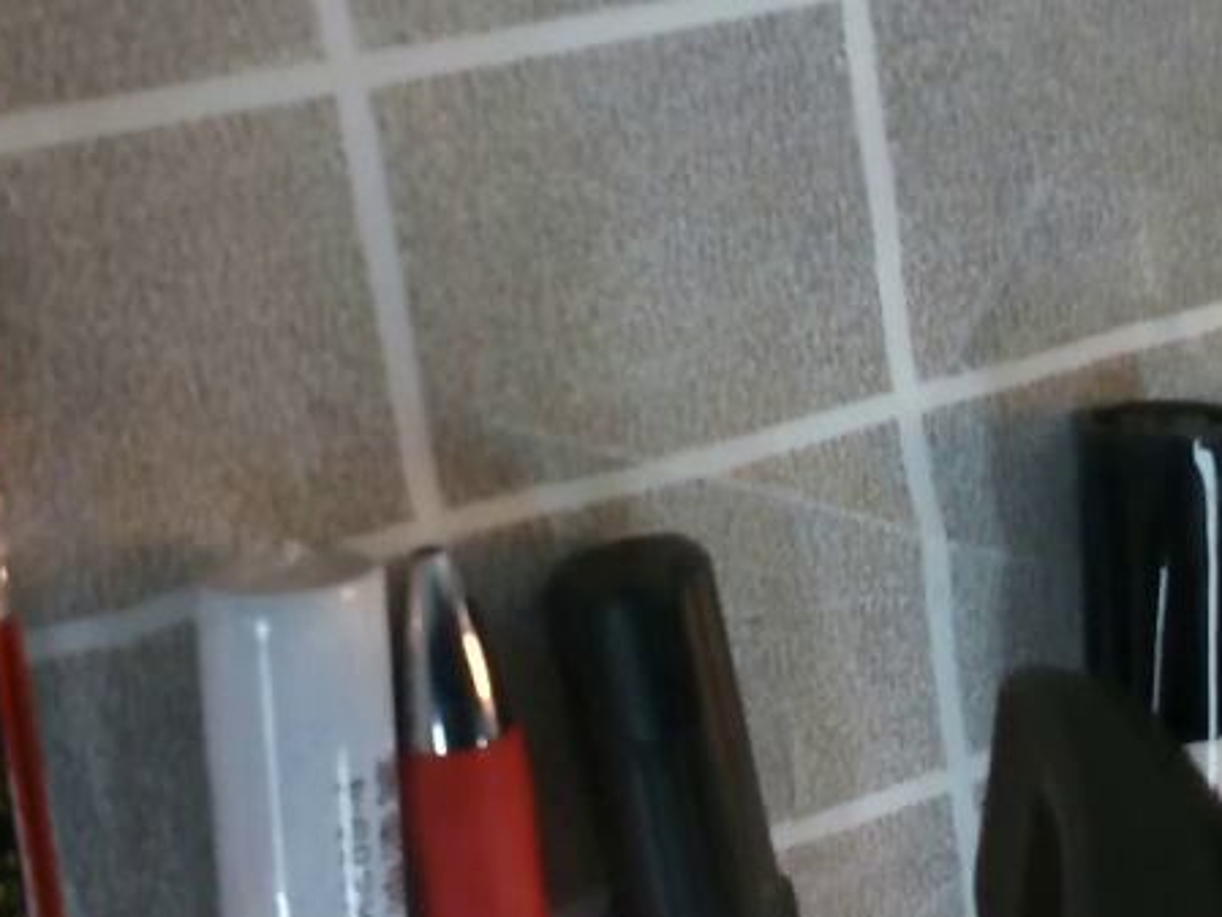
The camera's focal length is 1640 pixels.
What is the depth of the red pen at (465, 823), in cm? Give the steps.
Real size: about 1.0 cm
Edges: (409, 831), (532, 814)
Size in pixels = sqrt((532 - 409)^2 + (831 - 814)^2) = 124 px
Distance = focal length * real size / size in pixels = 1640 * 1.0 / 124 = 13.2 cm
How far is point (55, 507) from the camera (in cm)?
12.9
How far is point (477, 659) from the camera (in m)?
0.135
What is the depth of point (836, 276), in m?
0.149
